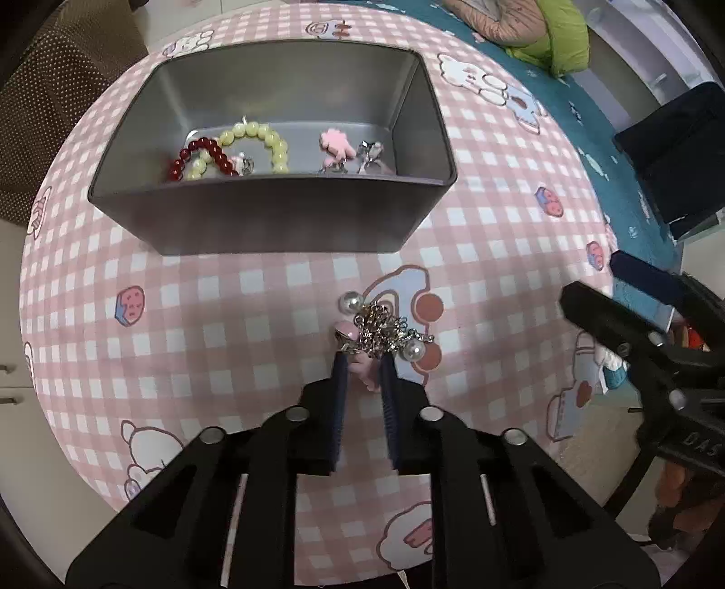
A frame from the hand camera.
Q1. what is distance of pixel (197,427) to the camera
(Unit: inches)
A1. 4.4 inches

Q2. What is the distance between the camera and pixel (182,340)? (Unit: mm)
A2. 120 millimetres

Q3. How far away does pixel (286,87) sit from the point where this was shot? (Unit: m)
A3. 0.124 metres

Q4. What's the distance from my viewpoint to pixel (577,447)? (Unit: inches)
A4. 5.6 inches

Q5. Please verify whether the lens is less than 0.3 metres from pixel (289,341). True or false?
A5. true

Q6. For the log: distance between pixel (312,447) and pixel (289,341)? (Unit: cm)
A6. 6.9 centimetres

